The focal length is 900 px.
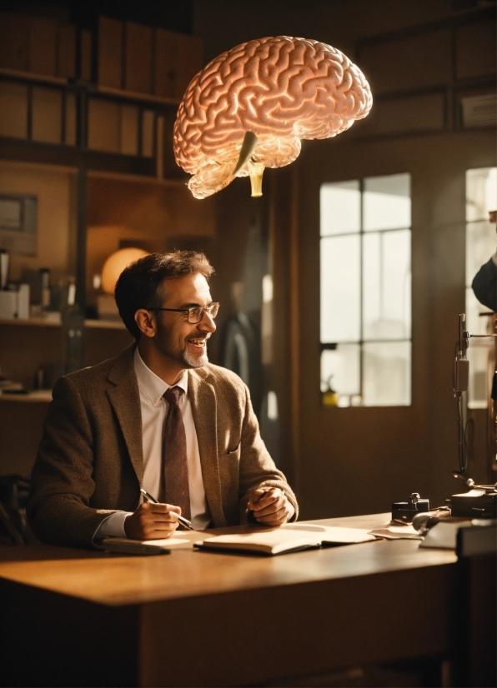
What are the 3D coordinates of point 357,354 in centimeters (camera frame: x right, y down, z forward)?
(54, 5, 446)

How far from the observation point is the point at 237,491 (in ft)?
7.86

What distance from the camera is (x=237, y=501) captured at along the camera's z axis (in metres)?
2.39

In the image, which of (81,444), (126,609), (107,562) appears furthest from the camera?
(81,444)

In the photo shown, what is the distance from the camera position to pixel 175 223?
187 inches

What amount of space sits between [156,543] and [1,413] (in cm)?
295

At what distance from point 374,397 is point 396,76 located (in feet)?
5.58

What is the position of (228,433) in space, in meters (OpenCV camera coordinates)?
(-0.05, 0.24, 2.41)

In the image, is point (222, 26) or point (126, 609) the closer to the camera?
point (126, 609)

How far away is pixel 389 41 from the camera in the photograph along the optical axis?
4762 millimetres

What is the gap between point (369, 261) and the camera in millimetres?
4453

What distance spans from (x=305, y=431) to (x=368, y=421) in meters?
0.36

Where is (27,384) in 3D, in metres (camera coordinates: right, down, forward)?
(-1.11, 0.20, 4.53)

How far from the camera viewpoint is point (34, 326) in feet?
14.9

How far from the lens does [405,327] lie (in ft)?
14.2

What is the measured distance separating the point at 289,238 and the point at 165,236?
655 mm

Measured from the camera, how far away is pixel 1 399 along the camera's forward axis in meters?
4.29

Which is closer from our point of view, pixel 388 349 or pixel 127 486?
pixel 127 486

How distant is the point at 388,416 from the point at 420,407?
0.17 m

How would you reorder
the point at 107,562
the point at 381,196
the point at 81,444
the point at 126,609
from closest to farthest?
1. the point at 126,609
2. the point at 107,562
3. the point at 81,444
4. the point at 381,196

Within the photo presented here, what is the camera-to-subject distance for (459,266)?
411 centimetres

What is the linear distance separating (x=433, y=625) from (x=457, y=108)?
3.46 m

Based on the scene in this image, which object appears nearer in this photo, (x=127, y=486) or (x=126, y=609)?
(x=126, y=609)
